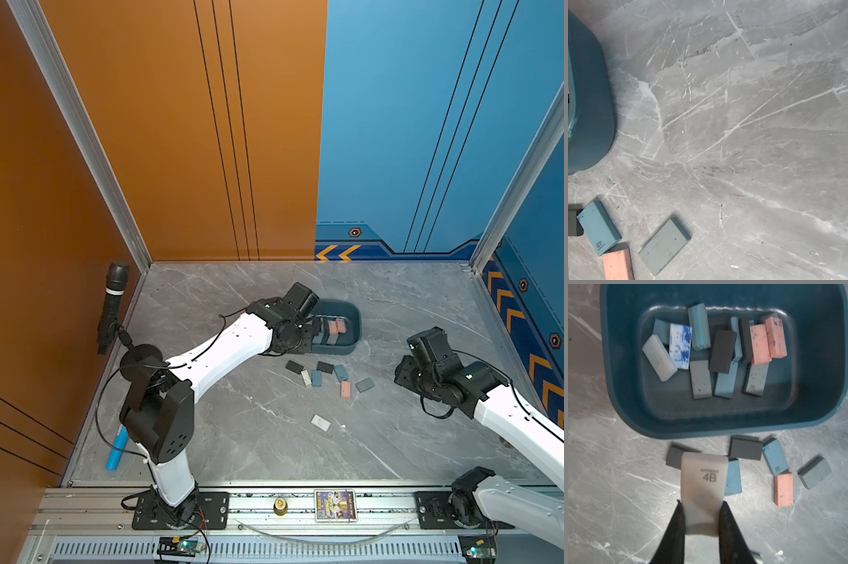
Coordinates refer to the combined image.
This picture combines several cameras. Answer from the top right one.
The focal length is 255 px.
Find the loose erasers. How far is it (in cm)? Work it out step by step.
Position in the image: (598, 232)
Endpoints: (586, 206), (611, 248)
Span in pixels = √((611 − 586)² + (248 − 206)²) = 49 px
Real span ≈ 4.6 cm
Depth = focal length × real span / span in pixels = 255 × 4.6 / 49 = 23.9 cm
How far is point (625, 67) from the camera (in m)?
0.257
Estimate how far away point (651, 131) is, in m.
0.245
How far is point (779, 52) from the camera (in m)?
0.214
